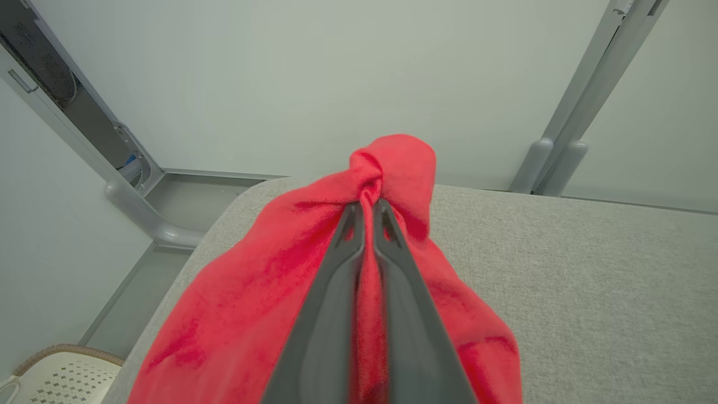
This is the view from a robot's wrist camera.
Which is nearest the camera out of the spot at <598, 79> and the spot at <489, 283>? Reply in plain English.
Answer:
The nearer one is the spot at <489, 283>.
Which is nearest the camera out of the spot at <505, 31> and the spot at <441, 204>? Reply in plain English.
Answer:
The nearer one is the spot at <441, 204>.
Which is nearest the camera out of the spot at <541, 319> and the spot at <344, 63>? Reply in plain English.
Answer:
The nearer one is the spot at <541, 319>.
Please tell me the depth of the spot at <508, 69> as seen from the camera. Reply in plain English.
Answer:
Looks like 0.439 m.
